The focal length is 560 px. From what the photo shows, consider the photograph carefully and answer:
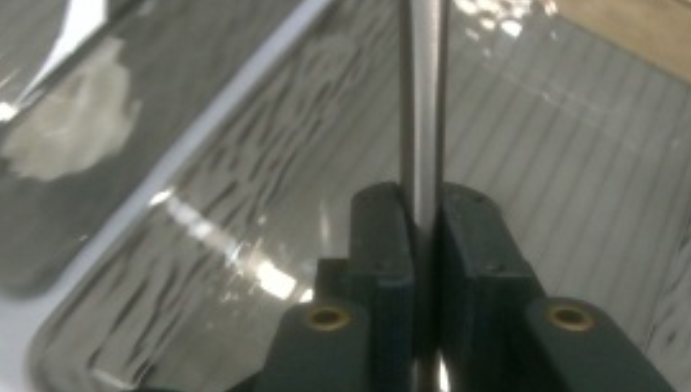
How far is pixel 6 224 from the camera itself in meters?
0.157

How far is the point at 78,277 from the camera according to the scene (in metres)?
0.198

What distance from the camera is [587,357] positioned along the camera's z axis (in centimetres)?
6.0

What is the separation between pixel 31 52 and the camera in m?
0.232

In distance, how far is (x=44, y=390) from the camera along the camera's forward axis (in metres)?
0.114

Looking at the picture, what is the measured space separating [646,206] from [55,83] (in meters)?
0.223

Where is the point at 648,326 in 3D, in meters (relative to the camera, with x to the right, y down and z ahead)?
(0.117, 0.050, 0.210)

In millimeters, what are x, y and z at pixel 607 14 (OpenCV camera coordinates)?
(127, -88, 262)

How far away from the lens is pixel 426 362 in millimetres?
85

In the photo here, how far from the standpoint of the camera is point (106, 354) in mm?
148

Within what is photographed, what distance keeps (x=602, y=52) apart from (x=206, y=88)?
18.6 cm

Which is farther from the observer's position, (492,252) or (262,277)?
(262,277)

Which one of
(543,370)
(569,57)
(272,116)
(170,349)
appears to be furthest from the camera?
(569,57)

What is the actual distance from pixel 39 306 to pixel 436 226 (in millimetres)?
162

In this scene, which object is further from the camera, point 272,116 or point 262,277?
point 262,277

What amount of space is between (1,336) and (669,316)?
235 millimetres

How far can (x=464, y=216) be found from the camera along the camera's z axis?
0.283 feet
